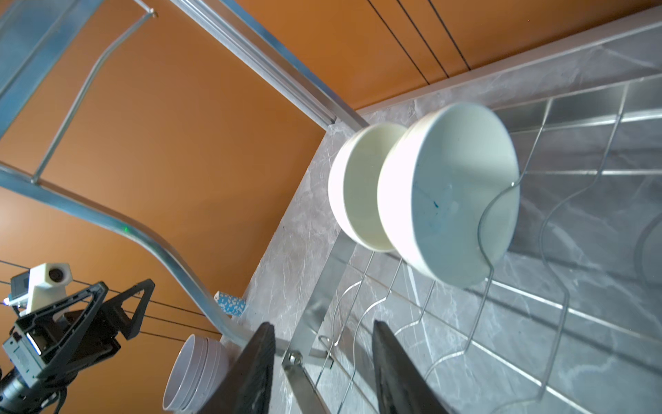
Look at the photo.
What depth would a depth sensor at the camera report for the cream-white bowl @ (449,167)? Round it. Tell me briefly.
The depth of the cream-white bowl @ (449,167) is 0.20 meters.
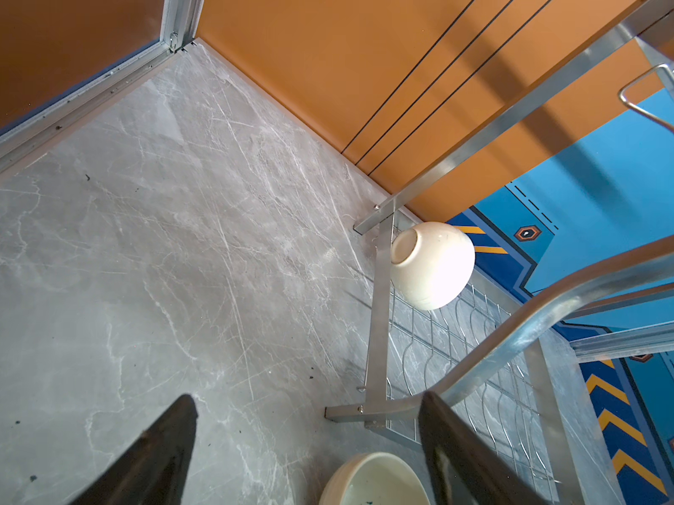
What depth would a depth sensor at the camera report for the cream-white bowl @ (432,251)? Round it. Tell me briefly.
The depth of the cream-white bowl @ (432,251) is 0.34 meters.
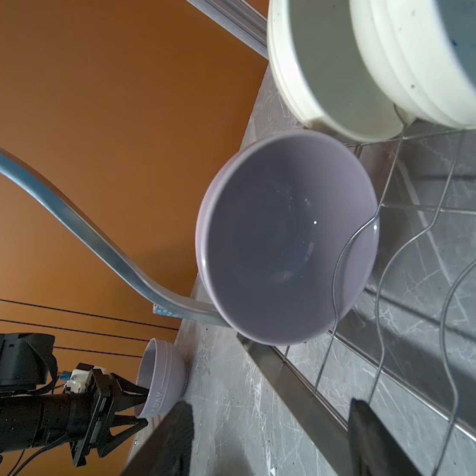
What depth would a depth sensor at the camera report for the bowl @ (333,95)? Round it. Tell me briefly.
The depth of the bowl @ (333,95) is 0.16 meters.
